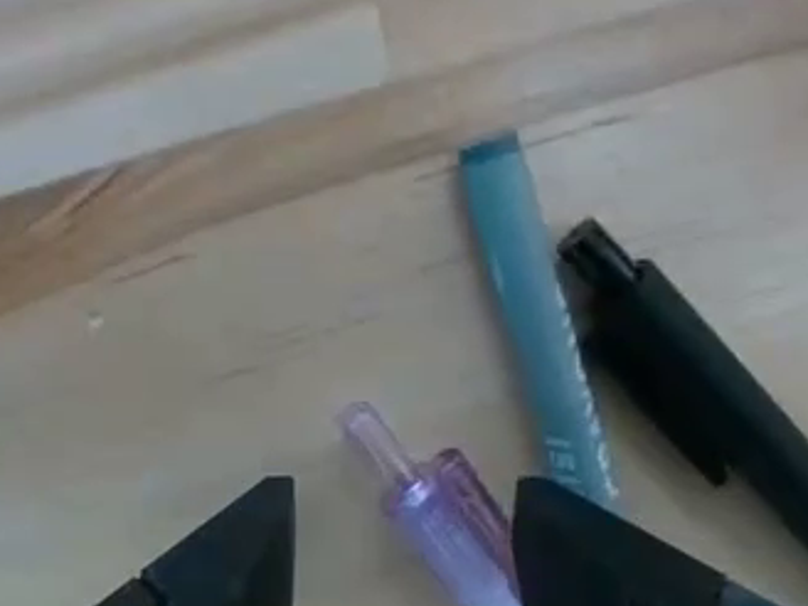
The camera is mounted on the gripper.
Prompt: Quick one: lateral offset from the jaws to the light-blue marker in centimetres? Round it. Format: JSON Count right as positive.
Response: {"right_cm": 1}

Prompt: Align with the black pen: left or right? Format: JSON
Response: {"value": "right"}

Prompt: How much should the hand move up or down, in its own frame, to line up with the light-blue marker in centimetres? Round it. Format: JSON Use signs: + is up.
Response: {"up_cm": 4}

Prompt: Vertically, in the gripper's view, how far is the black pen from the jaws' center line in centimetres? Round it. Format: JSON Positive means up.
Response: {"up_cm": 2}

Prompt: Forward distance along the approach axis, fingertips to the light-blue marker in centimetres? Round it. Format: JSON
Response: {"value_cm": 1}

